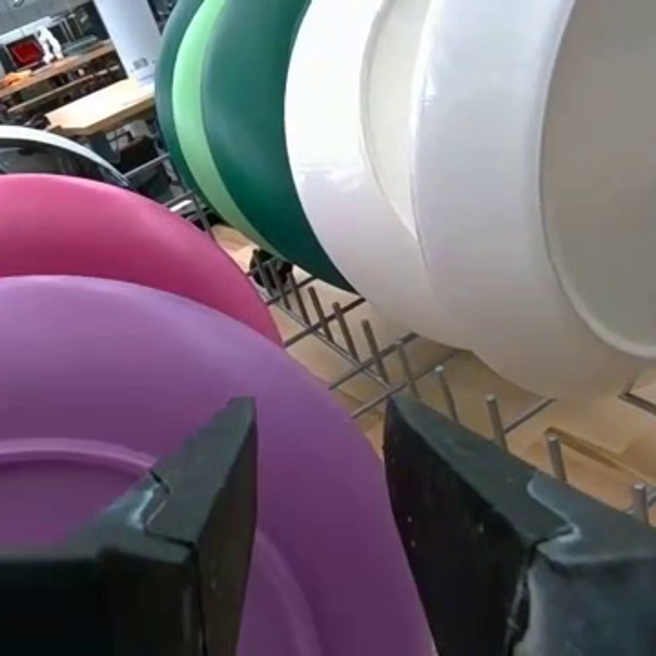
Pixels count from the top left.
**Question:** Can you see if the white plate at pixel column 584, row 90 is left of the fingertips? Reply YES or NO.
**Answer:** NO

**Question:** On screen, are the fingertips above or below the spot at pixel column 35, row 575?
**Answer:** above

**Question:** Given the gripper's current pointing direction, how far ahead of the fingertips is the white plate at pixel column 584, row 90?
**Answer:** 8.9cm

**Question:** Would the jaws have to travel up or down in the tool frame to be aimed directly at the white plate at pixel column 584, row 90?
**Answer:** up

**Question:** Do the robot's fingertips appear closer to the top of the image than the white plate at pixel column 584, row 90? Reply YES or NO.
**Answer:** NO

